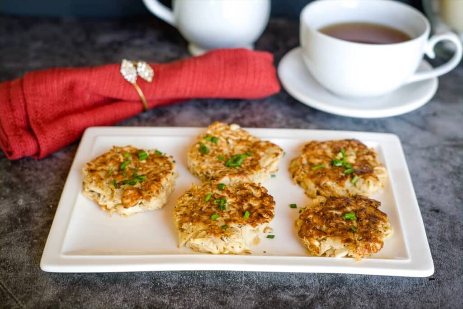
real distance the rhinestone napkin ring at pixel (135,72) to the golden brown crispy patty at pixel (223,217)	20 cm
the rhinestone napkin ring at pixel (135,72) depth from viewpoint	69 cm
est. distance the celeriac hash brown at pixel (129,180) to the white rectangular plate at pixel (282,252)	13 cm
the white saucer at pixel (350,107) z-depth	69 cm
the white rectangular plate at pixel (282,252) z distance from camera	56 cm
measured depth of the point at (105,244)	56 cm
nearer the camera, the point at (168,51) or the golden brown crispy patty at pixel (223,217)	the golden brown crispy patty at pixel (223,217)
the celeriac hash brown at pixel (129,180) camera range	60 cm
